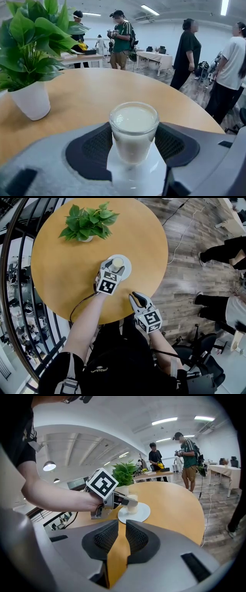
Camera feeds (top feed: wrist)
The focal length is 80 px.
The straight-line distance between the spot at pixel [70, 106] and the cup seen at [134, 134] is two hundred nineteen millimetres.
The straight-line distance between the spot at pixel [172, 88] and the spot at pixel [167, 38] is five thousand one hundred ninety-seven millimetres.
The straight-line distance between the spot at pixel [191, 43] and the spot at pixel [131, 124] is one thousand three hundred thirty-nine millimetres.
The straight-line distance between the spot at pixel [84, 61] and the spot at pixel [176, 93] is one thousand two hundred six millimetres.
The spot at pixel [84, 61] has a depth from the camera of one thousand thirty-six millimetres.
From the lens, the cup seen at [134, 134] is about seventy-three millimetres away.
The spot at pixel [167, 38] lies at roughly three thousand three hundred forty-five millimetres from the camera.
